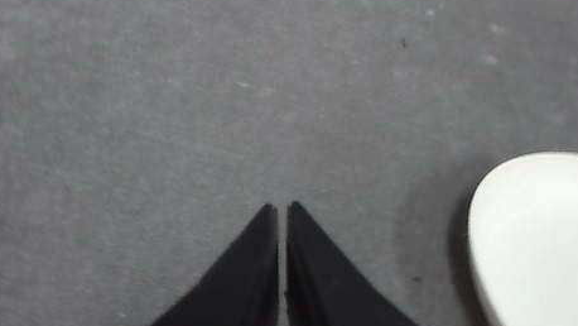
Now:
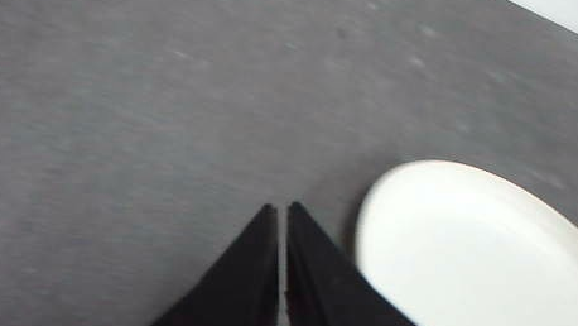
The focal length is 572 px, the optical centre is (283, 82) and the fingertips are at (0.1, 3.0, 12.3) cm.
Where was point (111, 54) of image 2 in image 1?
[175, 94]
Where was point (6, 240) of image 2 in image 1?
[96, 286]
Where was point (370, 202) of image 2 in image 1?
[474, 207]
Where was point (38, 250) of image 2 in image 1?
[129, 294]
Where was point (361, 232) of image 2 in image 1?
[471, 239]
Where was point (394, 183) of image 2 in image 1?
[496, 182]
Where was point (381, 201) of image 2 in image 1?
[486, 203]
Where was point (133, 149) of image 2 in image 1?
[211, 182]
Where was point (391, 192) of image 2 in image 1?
[495, 192]
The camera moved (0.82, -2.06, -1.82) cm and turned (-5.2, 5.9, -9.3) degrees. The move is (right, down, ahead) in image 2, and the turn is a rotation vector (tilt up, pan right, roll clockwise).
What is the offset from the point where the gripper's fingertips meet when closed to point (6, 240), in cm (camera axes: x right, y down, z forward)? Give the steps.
In image 1: (96, 286)
Lens distortion: small
Corrected for the turn = (96, 286) rotated by (5.2, -5.9, 9.3) degrees = (7, 199)
Parallax in y = 199 − 240 = -41 px
Pixels from centre = 199 − 82 = 117 px
Depth = (focal length × move down − pixels from centre × move ahead) ÷ parallax = (572 × (-2.06) − 117 × (-1.82)) ÷ (-41) = (-1178.32 − (-212.94)) ÷ (-41) = -965.38 ÷ (-41) = 23.5 cm
Right of the camera = (x − centre x) × depth ÷ focal length = (6 − 283) × 23.5 ÷ 572 = -11.4 cm
Down from the camera = (y − centre y) × depth ÷ focal length = (240 − 82) × 23.5 ÷ 572 = 6.5 cm
Offset = (right, down, depth) − fingertips = (-11.4, 6.5, 23.5) − (0.1, 3.0, 12.3) = (-11.5, 3.5, 11.2) cm
Would closing now pinch that exact spot? no
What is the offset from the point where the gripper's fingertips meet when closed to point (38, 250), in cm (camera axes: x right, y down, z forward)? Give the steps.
In image 1: (129, 294)
Lens distortion: small
Corrected for the turn = (129, 294) rotated by (5.2, -5.9, 9.3) degrees = (40, 211)
Parallax in y = 211 − 250 = -39 px
Pixels from centre = 211 − 82 = 129 px
Depth = (focal length × move down − pixels from centre × move ahead) ÷ parallax = (572 × (-2.06) − 129 × (-1.82)) ÷ (-39) = (-1178.32 − (-234.78)) ÷ (-39) = -943.54 ÷ (-39) = 24.2 cm
Right of the camera = (x − centre x) × depth ÷ focal length = (38 − 283) × 24.2 ÷ 572 = -10.4 cm
Down from the camera = (y − centre y) × depth ÷ focal length = (250 − 82) × 24.2 ÷ 572 = 7.1 cm
Offset = (right, down, depth) − fingertips = (-10.4, 7.1, 24.2) − (0.1, 3.0, 12.3) = (-10.5, 4.1, 11.9) cm
Would closing now pinch that exact spot? no
